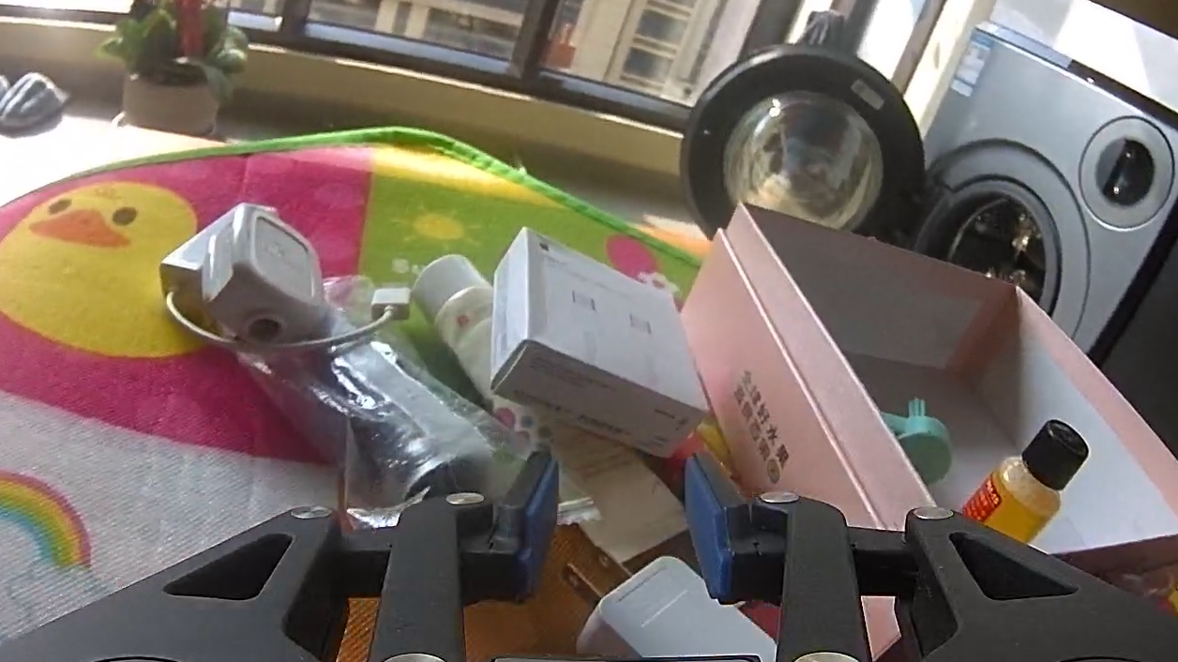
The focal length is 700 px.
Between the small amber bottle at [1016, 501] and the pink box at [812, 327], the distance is 0.095 meters.
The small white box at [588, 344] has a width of 0.078 meters.
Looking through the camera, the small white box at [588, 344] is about 0.218 meters away.
